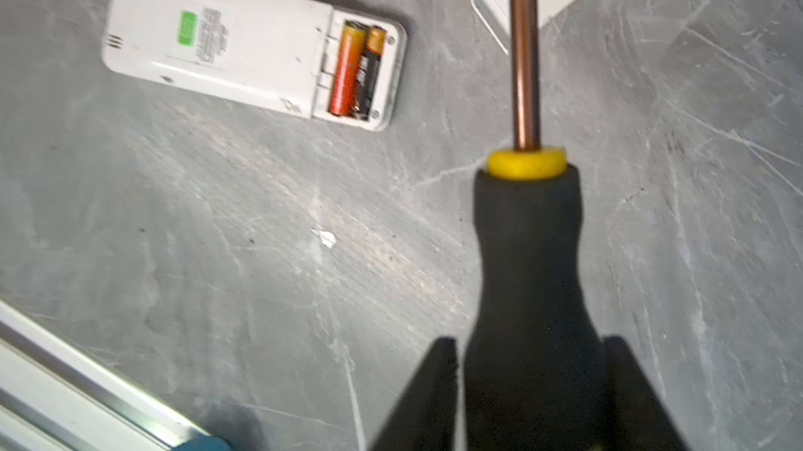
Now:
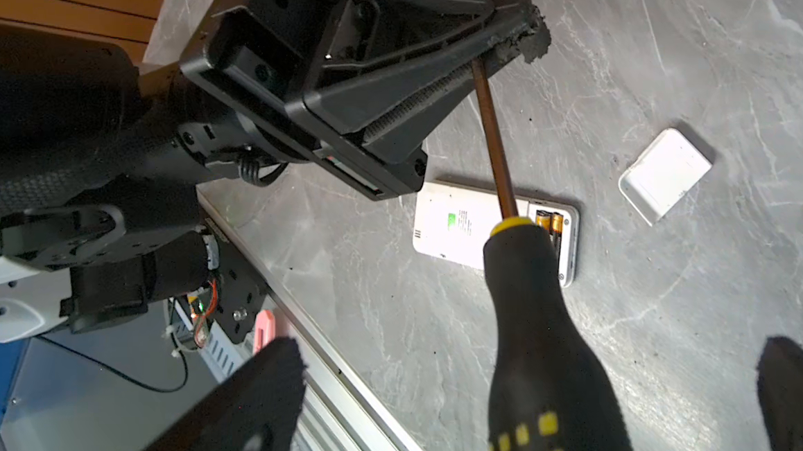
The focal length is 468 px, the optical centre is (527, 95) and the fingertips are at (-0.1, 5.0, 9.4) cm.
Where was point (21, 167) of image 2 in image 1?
out of view
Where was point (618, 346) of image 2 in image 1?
[442, 202]
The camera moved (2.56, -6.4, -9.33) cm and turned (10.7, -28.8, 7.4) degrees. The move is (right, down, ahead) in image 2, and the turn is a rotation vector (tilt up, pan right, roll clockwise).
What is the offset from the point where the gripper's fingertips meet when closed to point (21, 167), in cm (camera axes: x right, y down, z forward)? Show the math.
In image 1: out of view, so can't triangulate
Depth: about 15.6 cm
Right of the camera = (x - centre x) * depth / focal length = (21 - 527) * 15.6 / 468 = -16.9 cm
Down from the camera = (y - centre y) * depth / focal length = (167 - 95) * 15.6 / 468 = 2.4 cm
Offset = (right, down, depth) - fingertips = (-16.9, 2.4, 15.6) - (-0.1, 5.0, 9.4) = (-16.8, -2.6, 6.2) cm
Would closing now pinch that exact spot? no
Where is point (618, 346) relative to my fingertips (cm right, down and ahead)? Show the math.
In image 1: (442, 202)
Lens distortion: small
Corrected for the turn = (442, 202) rotated by (-10.7, 28.8, -7.4) degrees = (709, 303)
Parallax in x = 709 - 618 = 91 px
Pixels from centre = 709 - 527 = 182 px
Depth = (focal length * move right - pixels from centre * move ahead) / parallax = (468 * 2.56 - 182 * (-9.33)) / 91 = (1198.08 - (-1698.06)) / 91 = 2896.14 / 91 = 31.8 cm
Right of the camera: about 6.2 cm
Down from the camera: about 15.9 cm
Offset = (right, down, depth) - fingertips = (6.2, 15.9, 31.8) - (-0.1, 5.0, 9.4) = (6.3, 10.9, 22.4) cm
Would closing now pinch that exact spot? no
